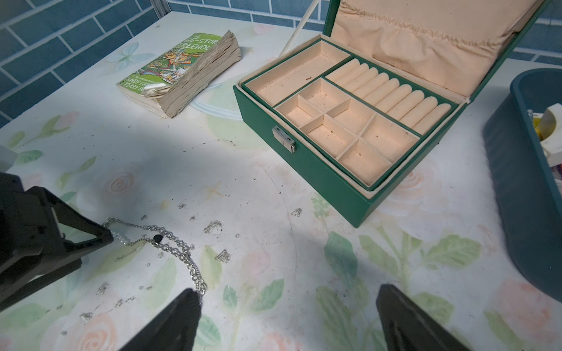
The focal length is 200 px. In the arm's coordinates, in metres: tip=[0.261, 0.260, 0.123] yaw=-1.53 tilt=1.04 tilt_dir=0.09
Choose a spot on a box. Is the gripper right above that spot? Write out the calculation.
Box: pixel (352, 105)
Where the gripper would land: (295, 307)
Offset right in the image ≈ 0.080 m
Offset up in the image ≈ 0.205 m
Image right, in the arm's axes = (cos(yaw), sin(yaw)) = (cos(-1.53), sin(-1.53)) = (0.041, -0.999)
Image up, in the arm's axes = (-sin(yaw), cos(yaw)) = (0.999, 0.041)
Move = offset right × image right + offset up × image up = 0.080 × (0.041, -0.999) + 0.205 × (0.999, 0.041) = (0.208, -0.072) m
Target = tip + move = (0.261, 0.260) + (0.208, -0.072) = (0.469, 0.188) m
Distance to move = √(0.208² + (-0.072)²) = 0.220 m
Lined up (within 0.02 m)? 0.220 ≥ 0.02, so no
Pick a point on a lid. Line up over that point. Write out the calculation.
Lid: pixel (442, 39)
Where the gripper would land: (295, 307)
Offset right in the image ≈ 0.187 m
Offset up in the image ≈ 0.255 m
Image right, in the arm's axes = (cos(yaw), sin(yaw)) = (cos(-1.53), sin(-1.53)) = (0.041, -0.999)
Image up, in the arm's axes = (-sin(yaw), cos(yaw)) = (0.999, 0.041)
Move = offset right × image right + offset up × image up = 0.187 × (0.041, -0.999) + 0.255 × (0.999, 0.041) = (0.262, -0.176) m
Target = tip + move = (0.261, 0.260) + (0.262, -0.176) = (0.523, 0.084) m
Distance to move = √(0.262² + (-0.176)²) = 0.316 m
Lined up before moving (within 0.02 m)? 0.316 ≥ 0.02, so no
